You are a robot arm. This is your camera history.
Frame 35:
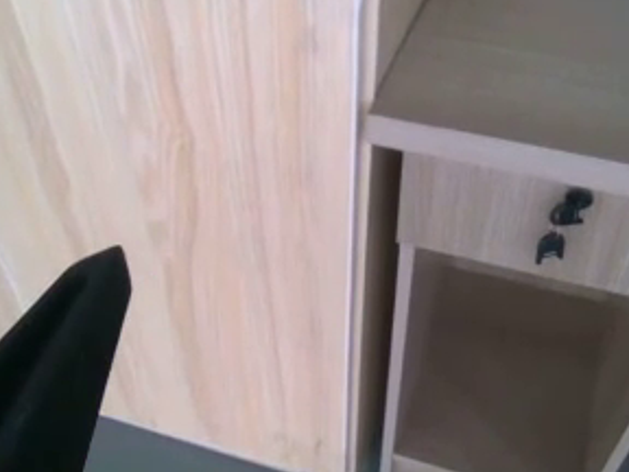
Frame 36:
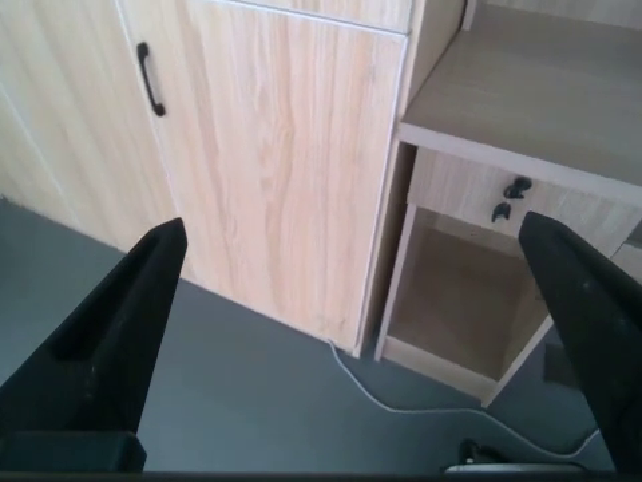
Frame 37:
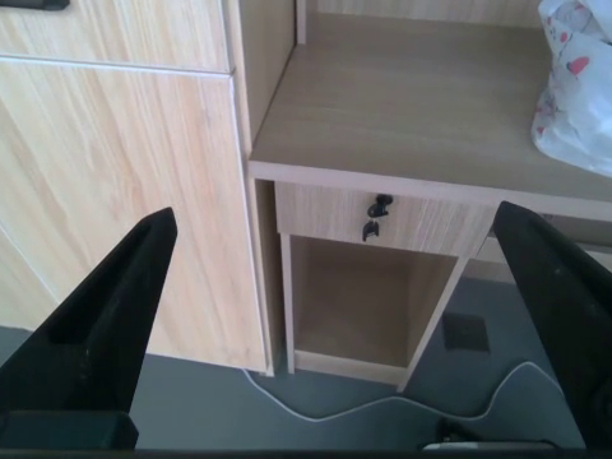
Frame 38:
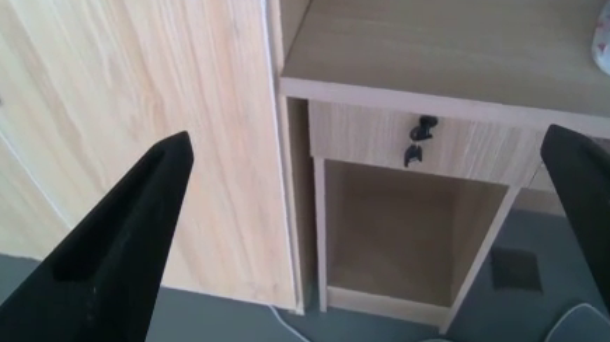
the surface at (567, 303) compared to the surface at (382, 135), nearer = the surface at (382, 135)
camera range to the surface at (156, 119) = 0.605 m
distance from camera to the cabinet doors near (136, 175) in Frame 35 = 0.683 m
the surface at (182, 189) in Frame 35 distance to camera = 0.676 m
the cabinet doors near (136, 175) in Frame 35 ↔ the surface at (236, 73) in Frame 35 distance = 0.169 m
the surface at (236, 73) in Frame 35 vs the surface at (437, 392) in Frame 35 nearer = the surface at (236, 73) in Frame 35
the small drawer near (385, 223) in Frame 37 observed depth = 0.571 m
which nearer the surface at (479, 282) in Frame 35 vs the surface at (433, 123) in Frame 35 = the surface at (433, 123) in Frame 35
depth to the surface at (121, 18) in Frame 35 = 0.572 m
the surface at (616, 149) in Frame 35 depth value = 0.533 m
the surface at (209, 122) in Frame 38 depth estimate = 0.591 m
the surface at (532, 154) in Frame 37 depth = 0.536 m
